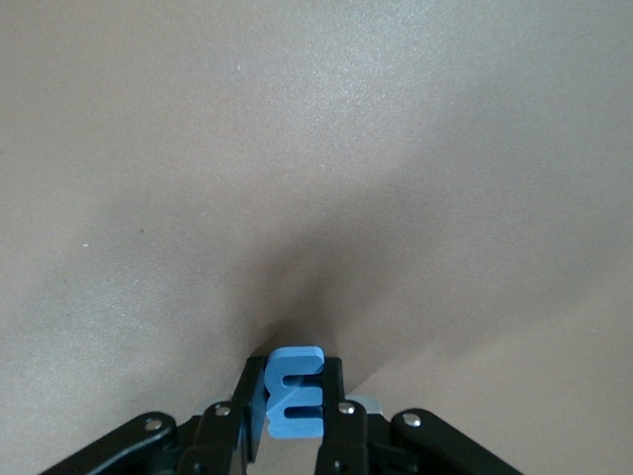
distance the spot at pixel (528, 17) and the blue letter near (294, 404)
About 16.8 centimeters.
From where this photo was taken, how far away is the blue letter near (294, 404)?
About 15.1 centimeters.
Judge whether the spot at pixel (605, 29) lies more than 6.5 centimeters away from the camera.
Yes.
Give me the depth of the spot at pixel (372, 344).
About 15.6 centimeters.
